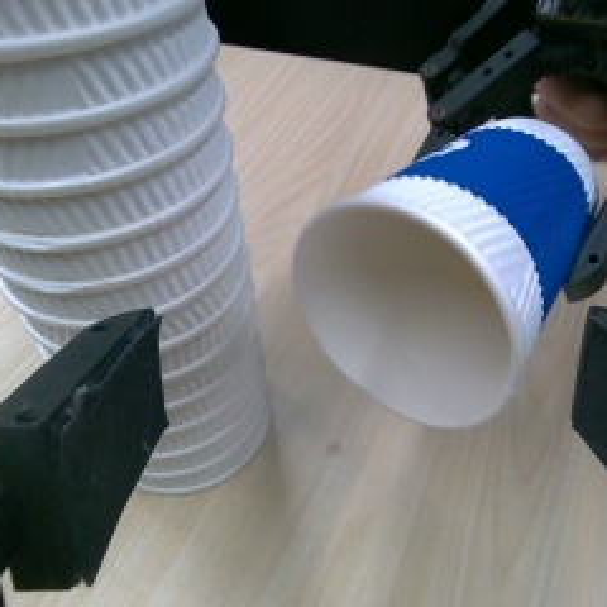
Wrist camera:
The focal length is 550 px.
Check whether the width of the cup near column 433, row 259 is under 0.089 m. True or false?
true

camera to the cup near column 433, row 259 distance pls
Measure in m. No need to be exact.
0.15 m

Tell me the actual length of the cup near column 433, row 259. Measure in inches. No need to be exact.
4 in

